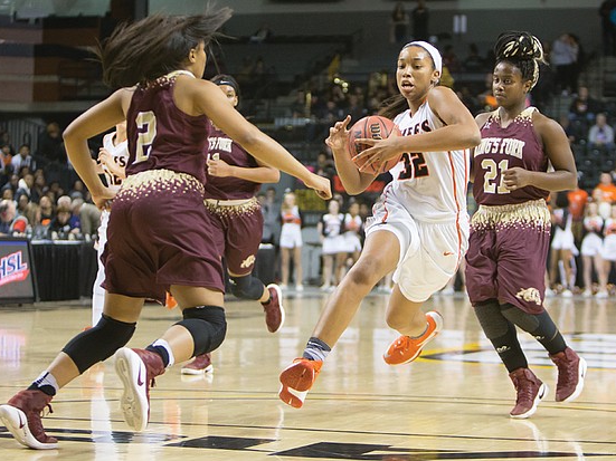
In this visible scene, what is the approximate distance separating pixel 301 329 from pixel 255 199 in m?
3.46

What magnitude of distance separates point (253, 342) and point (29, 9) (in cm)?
1947

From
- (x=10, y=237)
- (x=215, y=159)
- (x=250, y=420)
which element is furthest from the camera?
(x=10, y=237)

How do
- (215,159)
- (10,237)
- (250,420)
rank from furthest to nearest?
(10,237)
(215,159)
(250,420)

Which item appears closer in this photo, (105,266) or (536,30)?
(105,266)

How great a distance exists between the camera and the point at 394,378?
25.2 feet

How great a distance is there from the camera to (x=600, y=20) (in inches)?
1180

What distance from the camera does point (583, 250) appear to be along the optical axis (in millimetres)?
20303

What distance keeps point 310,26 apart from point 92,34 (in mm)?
6686

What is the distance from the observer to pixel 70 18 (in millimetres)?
28425

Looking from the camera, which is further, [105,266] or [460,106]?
[460,106]

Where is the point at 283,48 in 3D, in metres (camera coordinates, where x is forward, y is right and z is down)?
(31.01, -0.68, -5.02)

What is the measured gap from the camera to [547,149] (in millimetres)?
6456

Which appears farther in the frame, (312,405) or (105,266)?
(312,405)

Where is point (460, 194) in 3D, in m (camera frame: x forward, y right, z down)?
(6.23, 0.84, -0.20)

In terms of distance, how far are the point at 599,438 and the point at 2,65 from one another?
24459mm

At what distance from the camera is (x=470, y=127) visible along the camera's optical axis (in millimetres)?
5690

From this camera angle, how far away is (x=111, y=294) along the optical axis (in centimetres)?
486

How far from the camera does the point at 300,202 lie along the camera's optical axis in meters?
23.9

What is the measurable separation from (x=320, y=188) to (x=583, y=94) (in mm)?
20922

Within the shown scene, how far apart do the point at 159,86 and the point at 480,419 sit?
2.48m

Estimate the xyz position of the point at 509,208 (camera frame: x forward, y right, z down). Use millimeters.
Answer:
(6435, 1148, -128)

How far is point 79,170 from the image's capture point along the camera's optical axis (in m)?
5.27
